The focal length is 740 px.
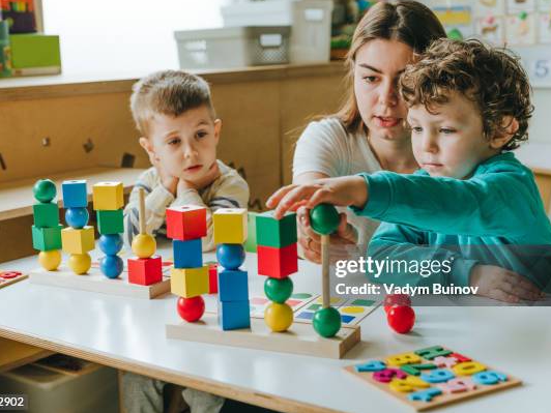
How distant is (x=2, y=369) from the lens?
1513 mm

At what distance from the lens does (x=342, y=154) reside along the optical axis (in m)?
1.79

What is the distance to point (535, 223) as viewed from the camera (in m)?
1.31

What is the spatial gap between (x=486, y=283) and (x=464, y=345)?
0.26 m

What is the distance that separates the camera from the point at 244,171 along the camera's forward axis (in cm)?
282

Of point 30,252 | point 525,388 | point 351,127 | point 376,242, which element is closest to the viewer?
point 525,388

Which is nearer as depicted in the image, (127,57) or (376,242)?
(376,242)

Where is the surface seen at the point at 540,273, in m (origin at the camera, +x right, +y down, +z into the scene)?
(0.49, 0.12, 1.37)

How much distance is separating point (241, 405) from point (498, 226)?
3.11 feet

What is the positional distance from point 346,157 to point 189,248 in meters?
0.71

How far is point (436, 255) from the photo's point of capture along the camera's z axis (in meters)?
1.40

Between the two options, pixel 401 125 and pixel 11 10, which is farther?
pixel 11 10

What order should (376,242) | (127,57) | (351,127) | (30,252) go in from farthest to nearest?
(127,57) > (30,252) > (351,127) > (376,242)

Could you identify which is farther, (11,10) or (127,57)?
(127,57)

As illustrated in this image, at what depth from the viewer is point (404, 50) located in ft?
5.30

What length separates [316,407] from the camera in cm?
90

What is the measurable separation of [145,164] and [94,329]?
4.56 feet

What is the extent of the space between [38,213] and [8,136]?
70 centimetres

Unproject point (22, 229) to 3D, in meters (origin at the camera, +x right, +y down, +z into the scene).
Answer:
(-0.73, 0.07, 2.13)

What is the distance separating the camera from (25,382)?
1.62 metres

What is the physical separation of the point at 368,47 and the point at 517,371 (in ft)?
2.88

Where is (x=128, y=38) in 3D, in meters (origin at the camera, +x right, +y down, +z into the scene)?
(-0.60, -0.69, 3.02)

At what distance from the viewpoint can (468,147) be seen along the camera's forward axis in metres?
1.34
